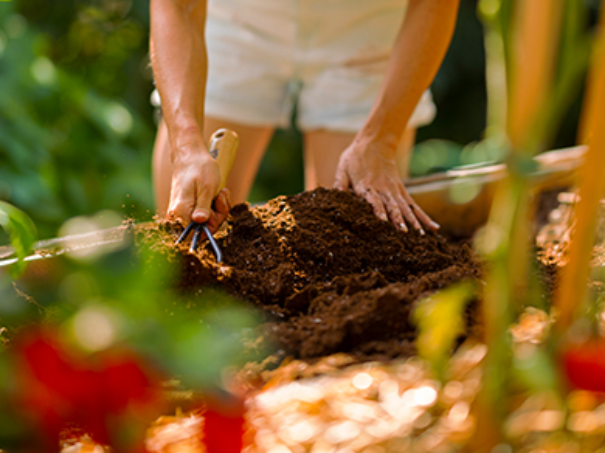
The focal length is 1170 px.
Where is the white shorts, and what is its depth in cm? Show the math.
Pixel: (303, 48)
Endpoints: (210, 59), (394, 39)
Apparent span = sqrt((394 - 210)^2 + (59 - 39)^2) = 185 px
Actual span ≈ 30.0 cm
Distance = focal length * actual span / apparent span = 1170 * 30.0 / 185 = 189.7 cm
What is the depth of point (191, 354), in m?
0.80
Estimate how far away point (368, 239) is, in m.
1.42
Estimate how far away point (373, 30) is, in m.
1.89
